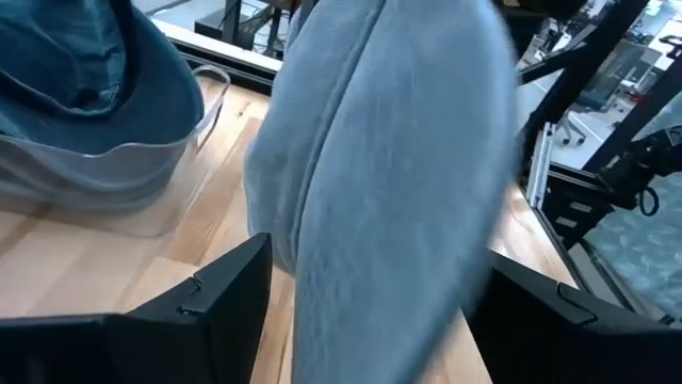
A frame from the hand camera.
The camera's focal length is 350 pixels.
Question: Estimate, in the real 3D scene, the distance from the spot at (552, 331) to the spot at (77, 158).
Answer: 302 mm

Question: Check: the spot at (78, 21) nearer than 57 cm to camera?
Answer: yes

